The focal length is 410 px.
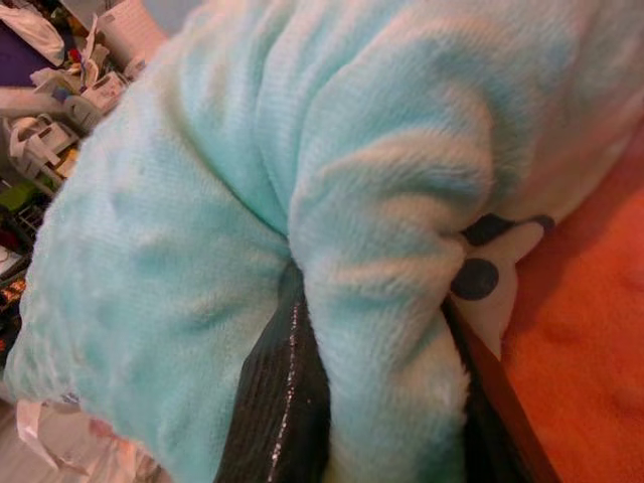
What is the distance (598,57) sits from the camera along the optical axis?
0.258 ft

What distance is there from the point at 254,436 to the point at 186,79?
8.4 cm

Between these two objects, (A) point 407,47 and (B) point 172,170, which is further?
(B) point 172,170

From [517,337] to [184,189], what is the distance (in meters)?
0.11

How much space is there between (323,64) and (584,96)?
0.05m

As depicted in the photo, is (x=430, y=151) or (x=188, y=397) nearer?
(x=430, y=151)

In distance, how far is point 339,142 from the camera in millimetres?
66

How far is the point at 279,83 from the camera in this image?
0.263ft

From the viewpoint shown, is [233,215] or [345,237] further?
[233,215]

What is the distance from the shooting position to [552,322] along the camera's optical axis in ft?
0.41

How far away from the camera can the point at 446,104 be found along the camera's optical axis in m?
0.06

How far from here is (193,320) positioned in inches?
3.50

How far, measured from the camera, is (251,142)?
90mm

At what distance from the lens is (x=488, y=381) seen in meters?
0.06

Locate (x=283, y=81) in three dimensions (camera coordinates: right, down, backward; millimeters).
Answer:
(-7, -30, -79)

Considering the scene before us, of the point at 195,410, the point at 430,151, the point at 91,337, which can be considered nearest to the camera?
the point at 430,151

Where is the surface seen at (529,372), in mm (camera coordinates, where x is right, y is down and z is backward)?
(61, 40, -120)

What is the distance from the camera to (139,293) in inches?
3.75

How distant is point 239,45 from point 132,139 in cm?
3.7

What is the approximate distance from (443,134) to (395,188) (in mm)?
11

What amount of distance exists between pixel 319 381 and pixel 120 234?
0.217ft

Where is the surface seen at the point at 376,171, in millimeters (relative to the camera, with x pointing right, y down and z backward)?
(8, -9, -60)

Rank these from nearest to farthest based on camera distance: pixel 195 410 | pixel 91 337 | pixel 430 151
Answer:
pixel 430 151
pixel 195 410
pixel 91 337
